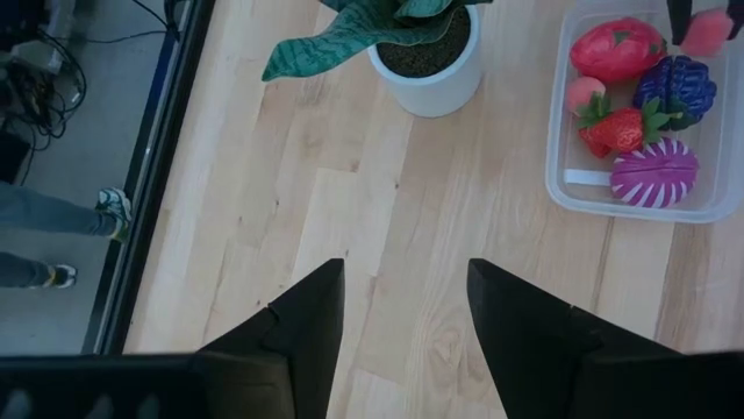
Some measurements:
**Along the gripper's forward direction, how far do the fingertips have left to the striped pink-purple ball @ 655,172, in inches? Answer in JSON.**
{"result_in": 6.8}

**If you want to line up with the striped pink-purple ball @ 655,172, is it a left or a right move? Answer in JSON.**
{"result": "right"}

